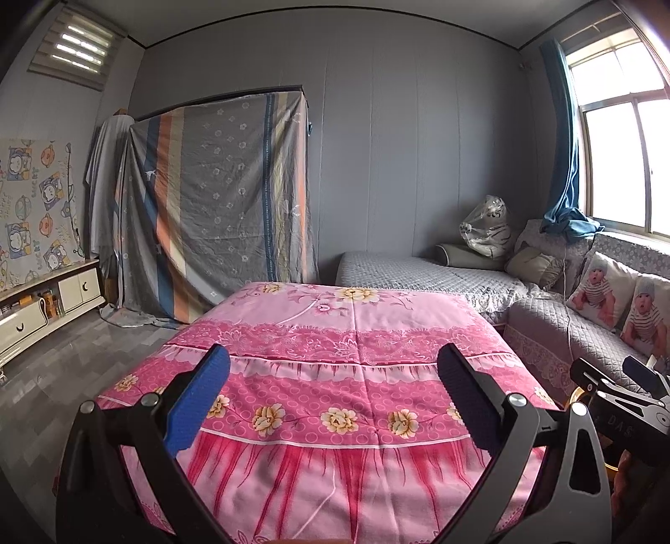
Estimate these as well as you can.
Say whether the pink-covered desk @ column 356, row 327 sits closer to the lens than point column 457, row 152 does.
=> Yes.
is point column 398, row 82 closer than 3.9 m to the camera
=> Yes.
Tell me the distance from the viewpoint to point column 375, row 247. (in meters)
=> Roughly 2.11 m.
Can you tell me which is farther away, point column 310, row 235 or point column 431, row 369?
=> The more distant is point column 310, row 235.
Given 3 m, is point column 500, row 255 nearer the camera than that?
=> Yes.
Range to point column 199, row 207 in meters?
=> 1.51 m from the camera.
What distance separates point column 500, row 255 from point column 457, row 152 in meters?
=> roughly 0.95 m
